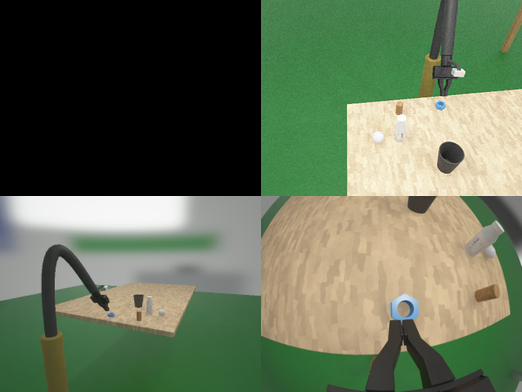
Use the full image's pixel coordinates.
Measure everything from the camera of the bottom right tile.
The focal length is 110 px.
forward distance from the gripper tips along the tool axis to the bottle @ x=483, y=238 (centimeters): 8.9
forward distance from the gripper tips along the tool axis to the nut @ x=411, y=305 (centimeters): 4.3
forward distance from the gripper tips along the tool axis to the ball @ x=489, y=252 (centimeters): 12.8
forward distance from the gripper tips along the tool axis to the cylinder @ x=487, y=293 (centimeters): 4.3
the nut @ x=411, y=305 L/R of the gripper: right
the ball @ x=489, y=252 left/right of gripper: right
